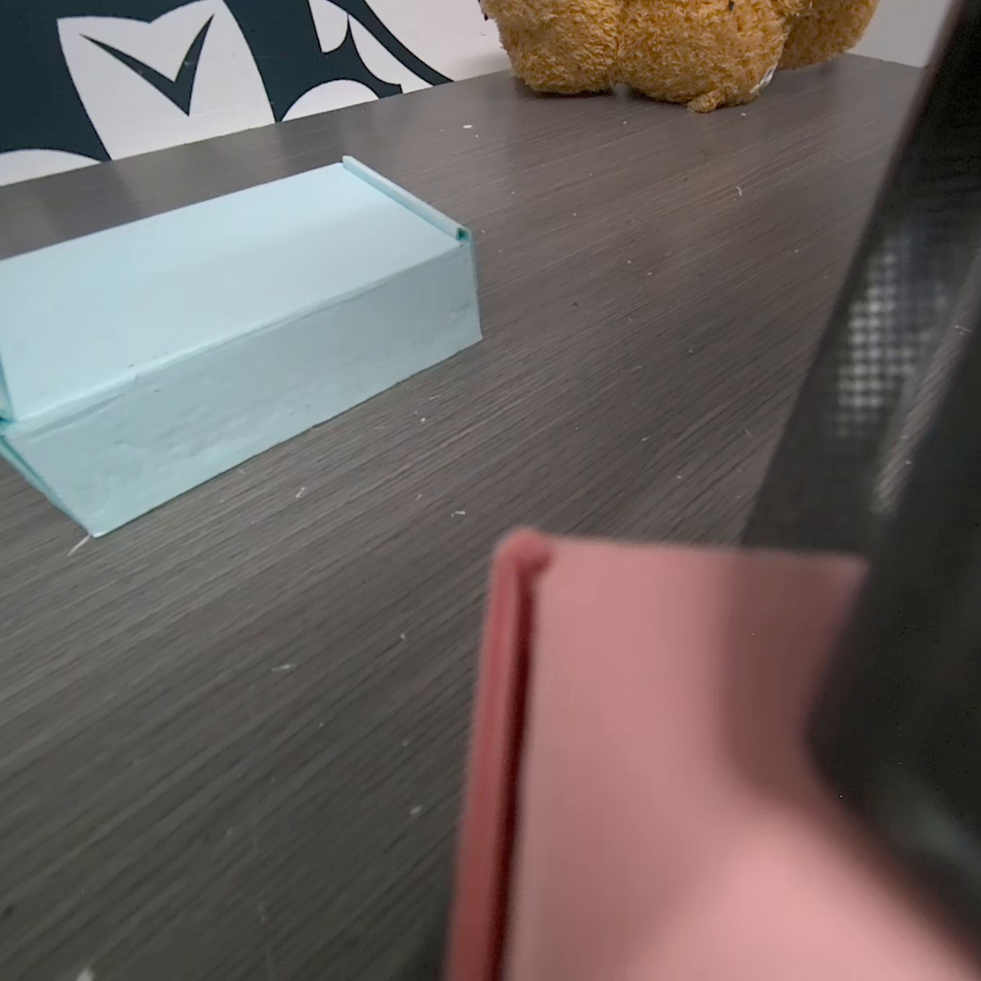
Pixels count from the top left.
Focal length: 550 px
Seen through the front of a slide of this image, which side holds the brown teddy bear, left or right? Right.
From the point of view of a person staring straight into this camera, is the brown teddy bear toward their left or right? Left.
